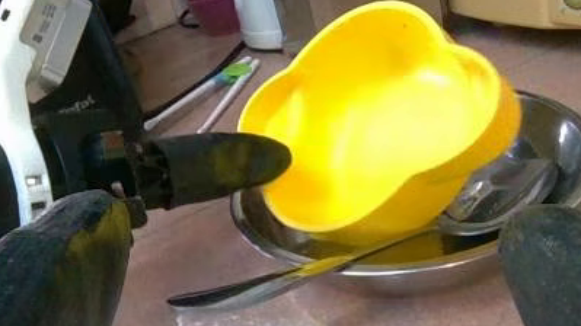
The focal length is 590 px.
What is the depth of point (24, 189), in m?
0.201
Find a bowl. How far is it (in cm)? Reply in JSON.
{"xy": [382, 118], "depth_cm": 27.2}
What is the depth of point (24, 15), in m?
0.210
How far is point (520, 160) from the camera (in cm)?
26.1
